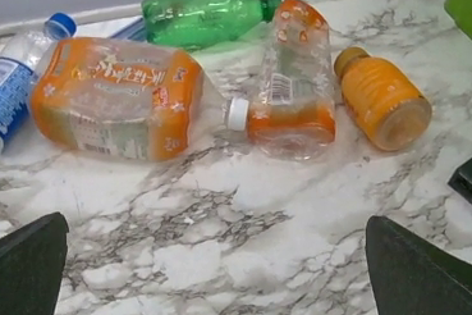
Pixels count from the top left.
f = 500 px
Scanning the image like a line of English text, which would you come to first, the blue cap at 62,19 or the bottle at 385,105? The blue cap
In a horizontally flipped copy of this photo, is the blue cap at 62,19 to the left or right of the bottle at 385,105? Right
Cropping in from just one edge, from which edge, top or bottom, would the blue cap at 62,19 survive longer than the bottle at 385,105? Bottom
